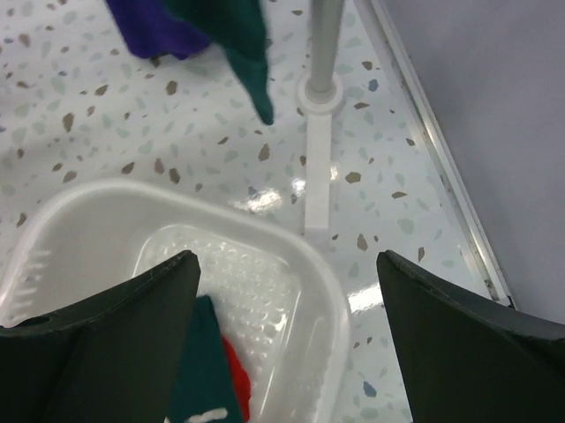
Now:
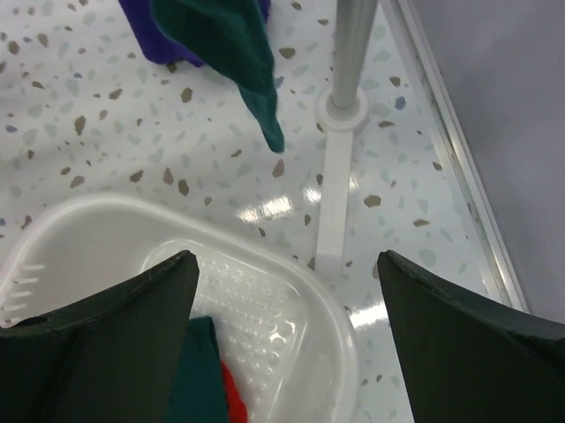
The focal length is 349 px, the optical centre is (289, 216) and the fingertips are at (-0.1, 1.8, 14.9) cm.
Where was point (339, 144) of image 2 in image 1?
[319, 126]
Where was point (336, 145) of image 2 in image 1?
[317, 127]
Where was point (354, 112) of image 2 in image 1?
[331, 95]
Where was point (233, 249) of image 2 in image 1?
[229, 228]
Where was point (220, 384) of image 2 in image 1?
[223, 357]
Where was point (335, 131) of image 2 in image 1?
[315, 114]
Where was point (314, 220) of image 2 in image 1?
[300, 199]
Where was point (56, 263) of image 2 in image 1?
[57, 255]
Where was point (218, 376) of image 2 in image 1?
[221, 349]
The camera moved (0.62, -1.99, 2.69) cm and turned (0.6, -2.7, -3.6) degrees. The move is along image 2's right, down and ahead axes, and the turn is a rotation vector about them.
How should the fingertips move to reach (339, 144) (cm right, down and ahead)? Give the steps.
In image 1: (319, 126)
Lens distortion: small
With the camera's turn undone = (319, 126) rotated by (-0.6, 2.7, 3.6) degrees = (341, 132)
Disparity in y = 132 - 144 = -12 px
Pixels from centre = 132 - 216 = -84 px
Depth = (focal length * move down - pixels from centre * move ahead) / disparity = (349 * (-1.99) - (-84) * 2.69) / (-12) = (-694.51 - (-225.96)) / (-12) = -468.55 / (-12) = 39.0 cm
Right of the camera = (x - centre x) * depth / focal length = (339 - 289) * 39.0 / 349 = 5.6 cm
Down from the camera = (y - centre y) * depth / focal length = (144 - 216) * 39.0 / 349 = -8.0 cm
From the fingertips = (right, down, depth) - fingertips = (5.6, -8.0, 39.0) - (-0.1, 1.8, 14.9) = (5.7, -9.8, 24.1) cm
Between the fingers? no
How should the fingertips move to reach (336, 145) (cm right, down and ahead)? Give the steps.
In image 1: (317, 127)
Lens distortion: small
With the camera's turn undone = (317, 127) rotated by (-0.6, 2.7, 3.6) degrees = (339, 133)
Disparity in y = 133 - 145 = -12 px
Pixels from centre = 133 - 216 = -83 px
Depth = (focal length * move down - pixels from centre * move ahead) / disparity = (349 * (-1.99) - (-83) * 2.69) / (-12) = (-694.51 - (-223.27)) / (-12) = -471.24 / (-12) = 39.3 cm
Right of the camera = (x - centre x) * depth / focal length = (336 - 289) * 39.3 / 349 = 5.3 cm
Down from the camera = (y - centre y) * depth / focal length = (145 - 216) * 39.3 / 349 = -8.0 cm
From the fingertips = (right, down, depth) - fingertips = (5.3, -8.0, 39.3) - (-0.1, 1.8, 14.9) = (5.4, -9.8, 24.4) cm
Between the fingers? no
